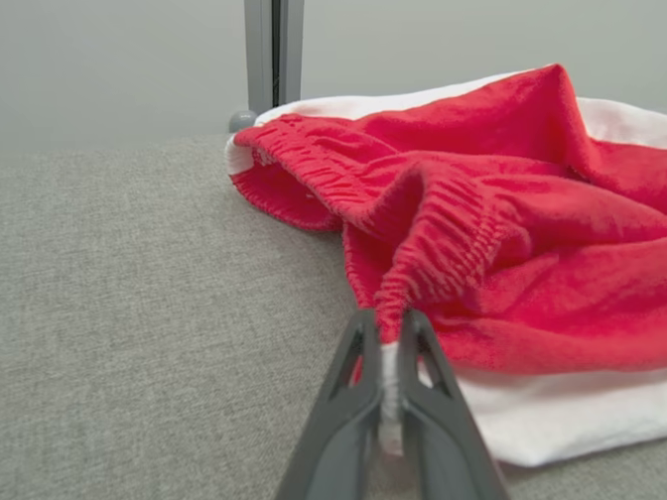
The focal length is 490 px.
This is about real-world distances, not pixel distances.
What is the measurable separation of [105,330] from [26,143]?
482mm

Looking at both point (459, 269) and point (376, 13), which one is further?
point (376, 13)

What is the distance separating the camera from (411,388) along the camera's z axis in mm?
80

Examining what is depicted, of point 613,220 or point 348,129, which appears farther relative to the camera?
point 348,129

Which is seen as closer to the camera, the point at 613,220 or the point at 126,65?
the point at 613,220

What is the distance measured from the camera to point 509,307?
0.149 m

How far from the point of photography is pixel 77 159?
270 mm

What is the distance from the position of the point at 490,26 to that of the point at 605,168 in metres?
0.528

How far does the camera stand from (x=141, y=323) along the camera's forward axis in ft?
0.547

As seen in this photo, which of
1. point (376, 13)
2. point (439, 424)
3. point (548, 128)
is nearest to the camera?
point (439, 424)

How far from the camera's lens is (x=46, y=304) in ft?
0.569

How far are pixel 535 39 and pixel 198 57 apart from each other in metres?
0.462

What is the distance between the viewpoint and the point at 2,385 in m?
0.146

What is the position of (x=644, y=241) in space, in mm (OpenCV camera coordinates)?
(114, -4, 166)

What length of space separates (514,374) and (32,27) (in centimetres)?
54.6

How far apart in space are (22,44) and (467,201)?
20.73 inches

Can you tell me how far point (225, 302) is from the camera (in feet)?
0.578

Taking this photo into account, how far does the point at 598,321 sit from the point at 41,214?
22.4cm

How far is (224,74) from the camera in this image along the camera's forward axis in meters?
0.586

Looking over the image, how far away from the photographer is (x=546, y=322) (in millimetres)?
150

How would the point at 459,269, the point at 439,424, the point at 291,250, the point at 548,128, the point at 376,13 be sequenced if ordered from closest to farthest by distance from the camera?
the point at 439,424 → the point at 459,269 → the point at 291,250 → the point at 548,128 → the point at 376,13

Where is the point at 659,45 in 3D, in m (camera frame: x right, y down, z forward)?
(0.548, -0.349, 0.774)

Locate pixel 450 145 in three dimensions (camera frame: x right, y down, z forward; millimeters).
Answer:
(59, -53, 245)
